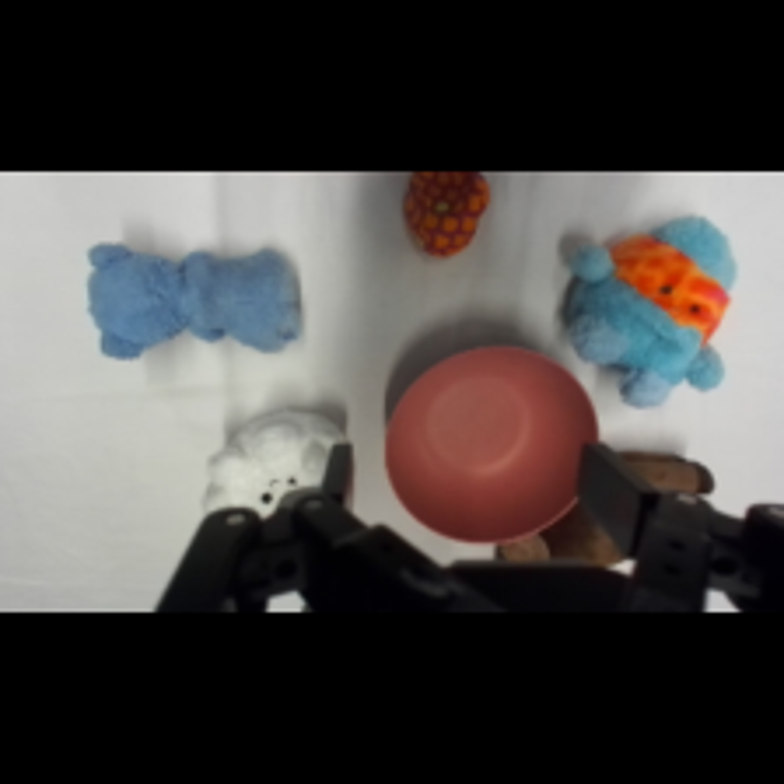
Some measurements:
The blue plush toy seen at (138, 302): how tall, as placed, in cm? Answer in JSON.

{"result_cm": 7.1}

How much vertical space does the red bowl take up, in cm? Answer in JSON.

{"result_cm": 5.5}

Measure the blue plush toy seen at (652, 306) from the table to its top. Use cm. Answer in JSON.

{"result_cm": 7.1}

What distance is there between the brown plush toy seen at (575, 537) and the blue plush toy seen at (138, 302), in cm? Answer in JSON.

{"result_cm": 41.7}

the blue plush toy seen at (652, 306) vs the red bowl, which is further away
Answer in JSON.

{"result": "red bowl"}

